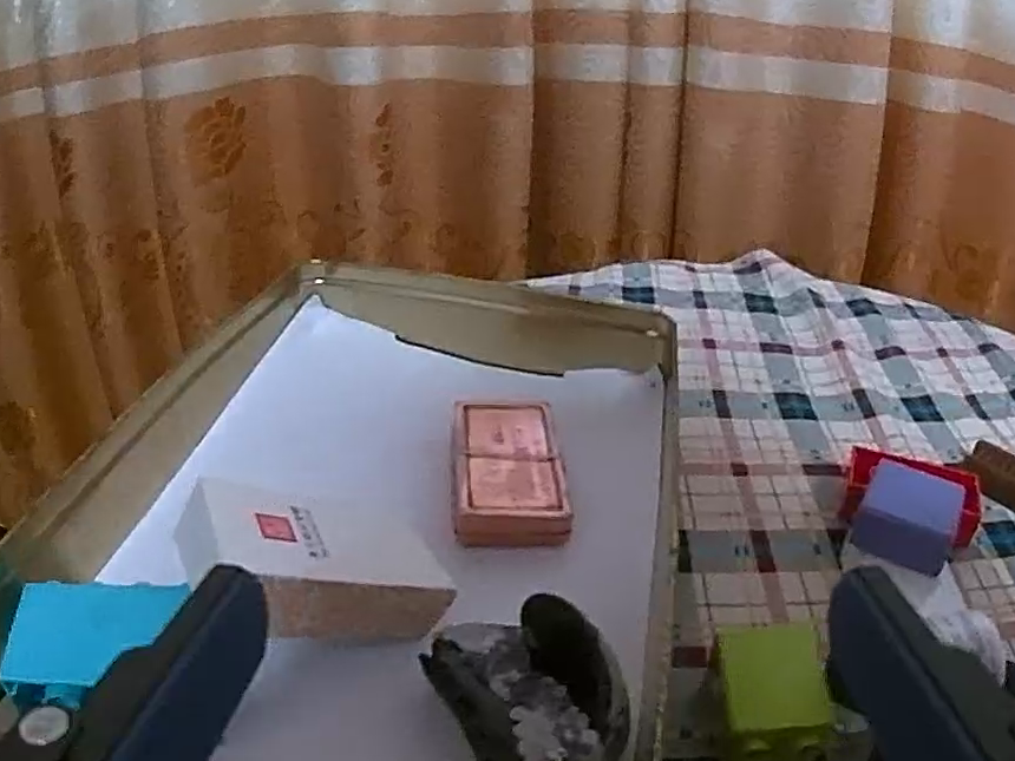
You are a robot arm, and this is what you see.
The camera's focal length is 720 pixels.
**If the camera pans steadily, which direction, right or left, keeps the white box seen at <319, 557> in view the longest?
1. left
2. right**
1

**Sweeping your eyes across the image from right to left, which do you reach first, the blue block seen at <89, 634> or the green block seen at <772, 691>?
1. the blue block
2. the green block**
2

